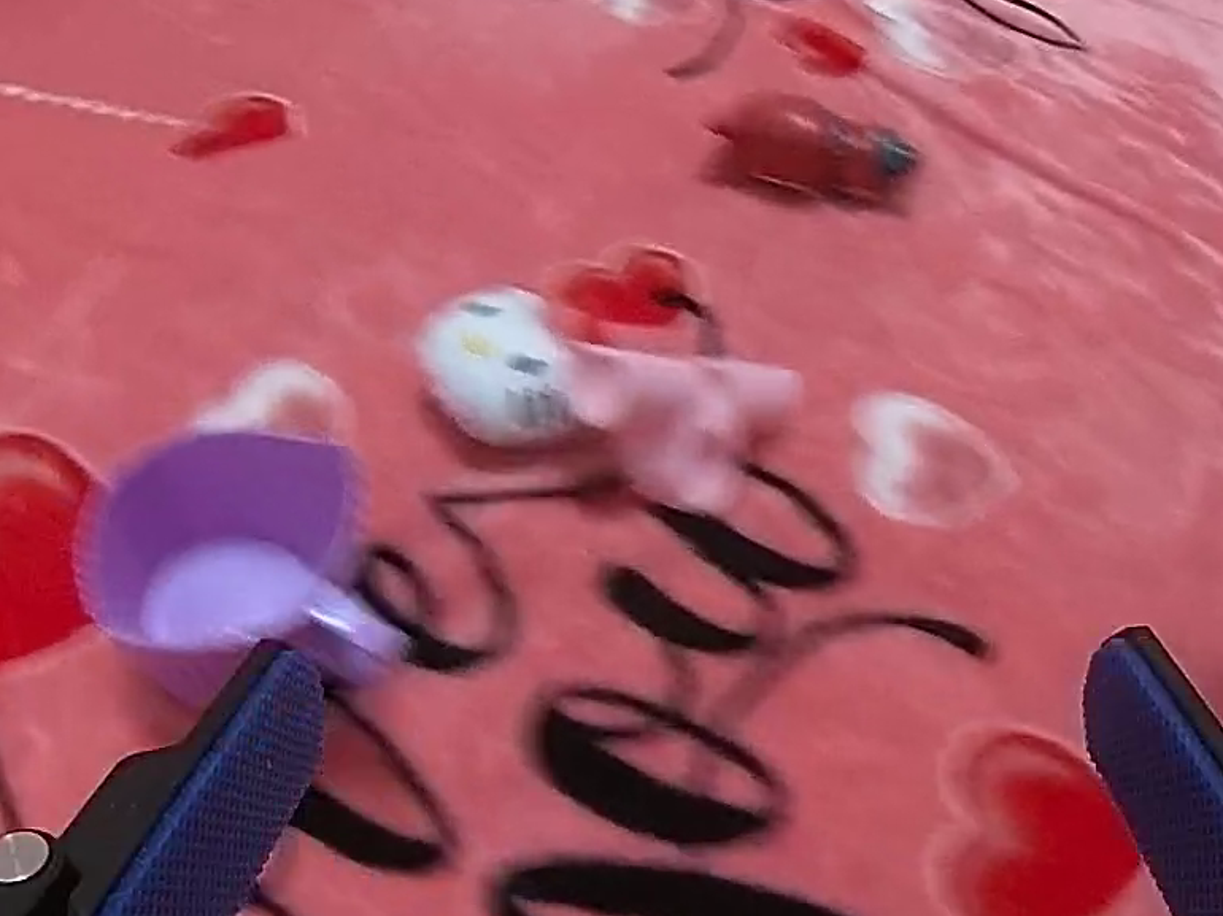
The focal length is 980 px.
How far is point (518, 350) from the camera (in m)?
0.278
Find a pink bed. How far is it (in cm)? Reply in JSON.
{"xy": [1023, 319], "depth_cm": 34.8}
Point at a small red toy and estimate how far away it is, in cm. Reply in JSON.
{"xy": [807, 143], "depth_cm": 37.3}
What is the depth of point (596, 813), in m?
0.215
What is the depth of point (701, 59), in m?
0.466
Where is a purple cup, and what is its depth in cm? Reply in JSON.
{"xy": [223, 564], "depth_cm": 23.1}
